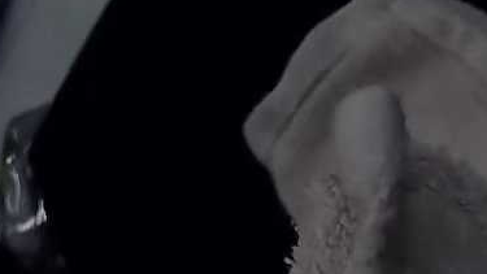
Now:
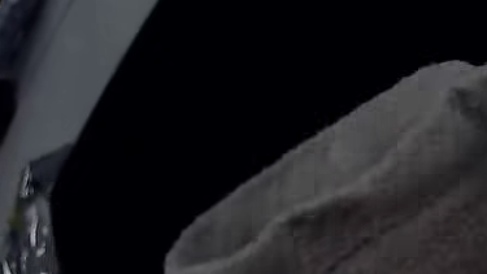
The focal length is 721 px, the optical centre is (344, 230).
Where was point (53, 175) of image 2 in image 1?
[31, 134]
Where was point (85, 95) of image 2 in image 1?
[54, 74]
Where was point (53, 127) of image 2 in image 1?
[24, 108]
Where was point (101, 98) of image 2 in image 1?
[74, 67]
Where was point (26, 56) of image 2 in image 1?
out of view
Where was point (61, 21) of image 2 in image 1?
[28, 14]
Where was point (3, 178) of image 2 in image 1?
out of view
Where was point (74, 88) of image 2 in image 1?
[43, 70]
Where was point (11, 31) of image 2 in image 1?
out of view
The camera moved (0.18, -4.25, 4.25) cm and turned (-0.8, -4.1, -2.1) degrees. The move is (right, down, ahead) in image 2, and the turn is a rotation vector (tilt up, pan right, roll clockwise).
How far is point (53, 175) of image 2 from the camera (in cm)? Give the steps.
Same point in image 1: (31, 134)
Lens distortion: too large to triangulate
Depth ≈ 36.9 cm
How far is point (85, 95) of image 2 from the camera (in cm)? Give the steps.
Same point in image 1: (54, 74)
Lens distortion: too large to triangulate
Depth ≈ 51.9 cm
